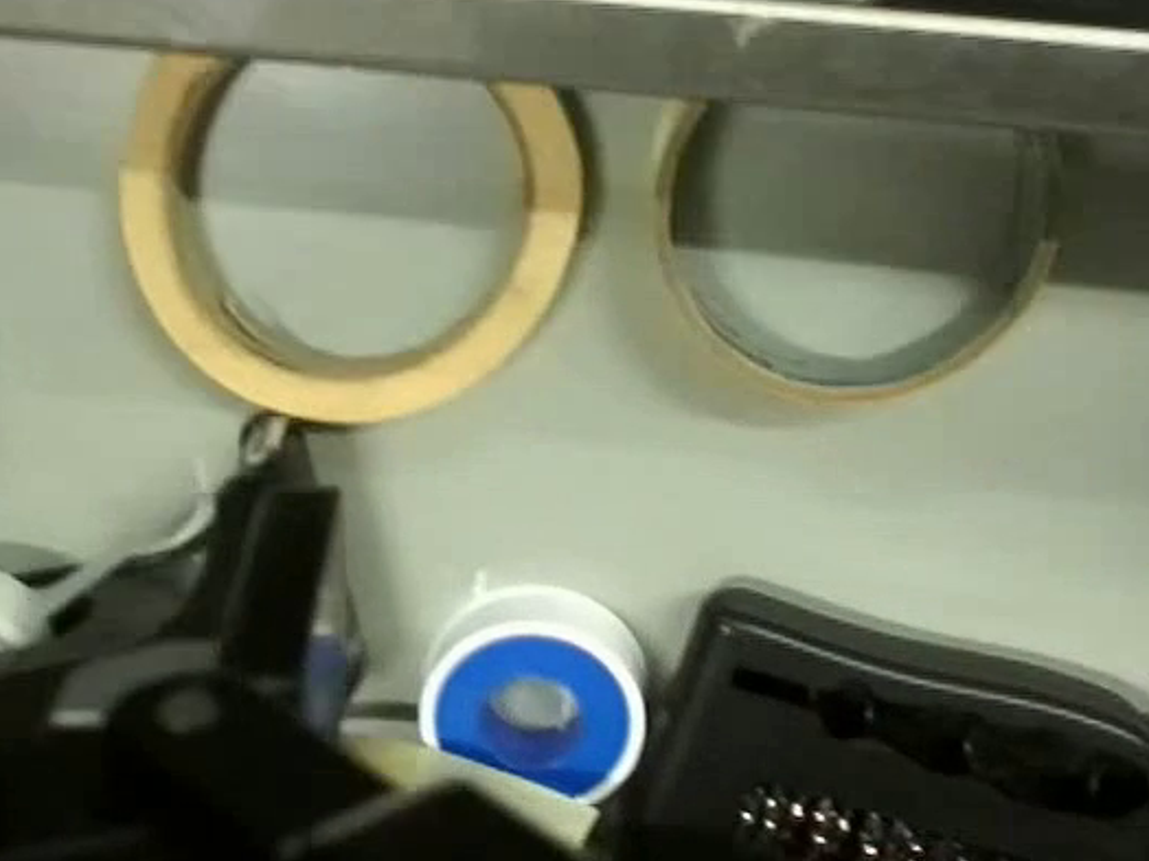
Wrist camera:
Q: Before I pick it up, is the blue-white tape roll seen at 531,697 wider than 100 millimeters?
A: no
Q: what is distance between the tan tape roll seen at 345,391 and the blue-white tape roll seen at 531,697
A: around 91 millimeters
